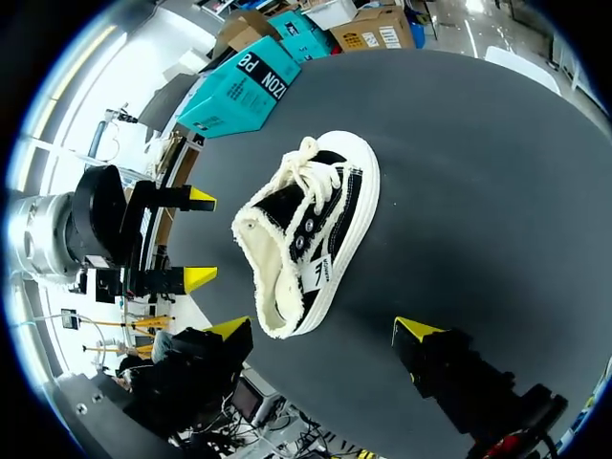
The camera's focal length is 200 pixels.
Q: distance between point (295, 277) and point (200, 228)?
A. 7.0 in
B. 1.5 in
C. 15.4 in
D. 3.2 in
C.
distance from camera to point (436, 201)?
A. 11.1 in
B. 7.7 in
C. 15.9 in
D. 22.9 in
B.
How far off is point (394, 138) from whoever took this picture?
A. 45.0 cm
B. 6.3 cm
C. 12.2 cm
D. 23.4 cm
D.
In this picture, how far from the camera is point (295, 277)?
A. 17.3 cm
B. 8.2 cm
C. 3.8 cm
A.
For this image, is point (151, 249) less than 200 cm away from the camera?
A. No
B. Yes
B.
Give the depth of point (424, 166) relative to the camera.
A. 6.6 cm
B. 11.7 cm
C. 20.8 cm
C.
